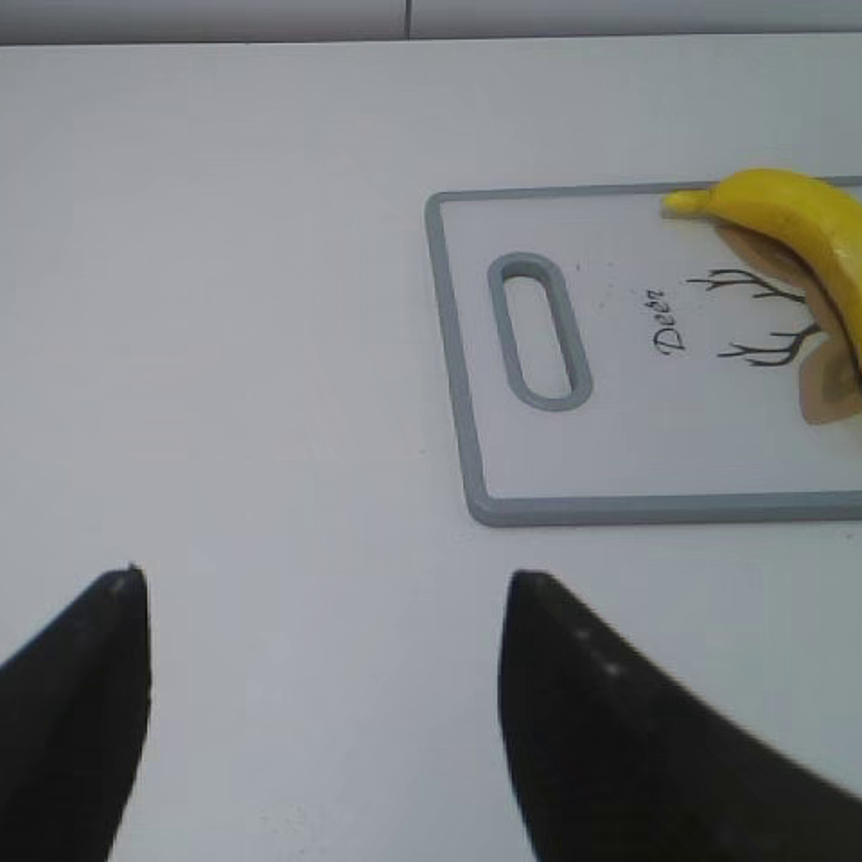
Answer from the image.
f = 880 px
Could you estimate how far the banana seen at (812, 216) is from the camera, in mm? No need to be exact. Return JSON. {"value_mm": 456}
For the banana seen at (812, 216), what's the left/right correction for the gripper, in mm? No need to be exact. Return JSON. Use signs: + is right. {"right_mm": 254}
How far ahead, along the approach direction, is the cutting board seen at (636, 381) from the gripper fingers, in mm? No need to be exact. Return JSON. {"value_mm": 307}
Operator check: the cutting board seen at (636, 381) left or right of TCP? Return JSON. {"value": "right"}
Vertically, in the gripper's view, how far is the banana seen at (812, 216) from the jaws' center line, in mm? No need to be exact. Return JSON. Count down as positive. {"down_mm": -3}
